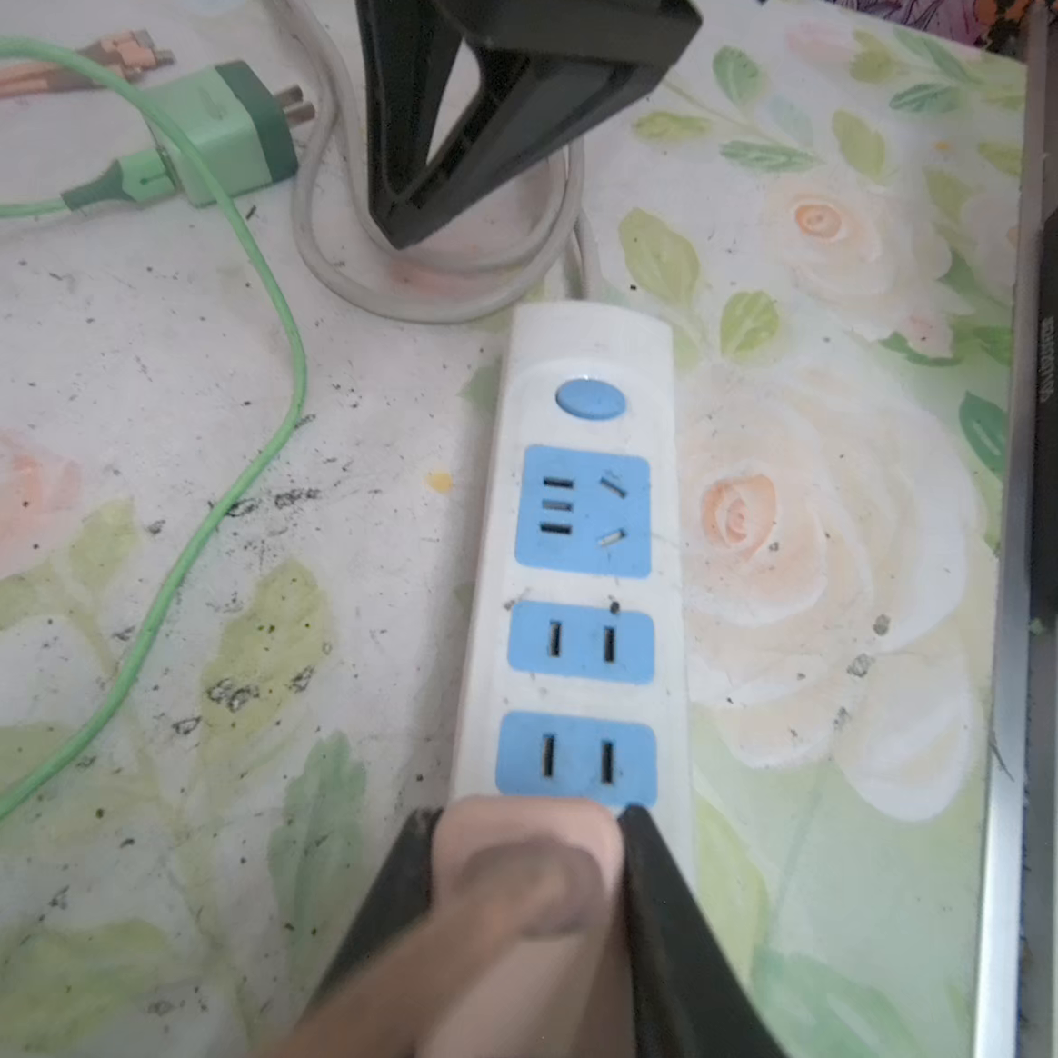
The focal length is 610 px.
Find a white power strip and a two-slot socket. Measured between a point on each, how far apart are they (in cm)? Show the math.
White power strip: at (585, 353), depth ≈ 18.5 cm
Two-slot socket: at (575, 759), depth ≈ 12.5 cm
Difference across the image ≈ 9.1 cm
Depth difference = 18.5 − 12.5 = 6.0 cm
Distance = √(difference across the image² + depth difference²) = √(9.1² + 6.0²) = 10.9 cm
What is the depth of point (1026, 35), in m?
0.375
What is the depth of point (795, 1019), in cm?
13.6
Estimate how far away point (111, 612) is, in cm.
16.6
